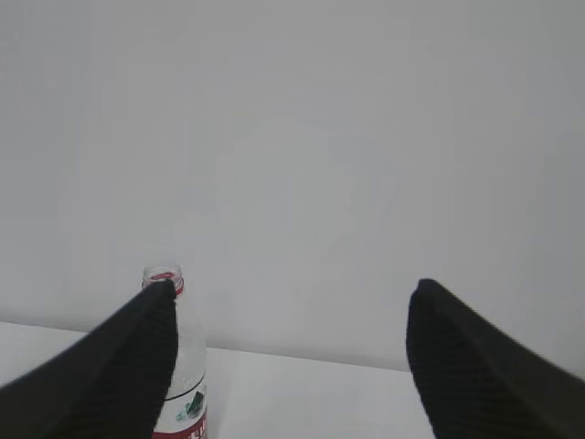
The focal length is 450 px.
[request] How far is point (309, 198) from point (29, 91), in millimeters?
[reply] 316
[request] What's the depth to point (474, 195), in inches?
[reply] 18.8
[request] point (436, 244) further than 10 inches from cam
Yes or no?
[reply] yes
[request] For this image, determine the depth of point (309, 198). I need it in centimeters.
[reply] 49.8
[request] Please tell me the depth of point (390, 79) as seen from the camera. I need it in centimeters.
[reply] 43.5
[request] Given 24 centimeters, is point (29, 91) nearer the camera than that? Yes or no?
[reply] no
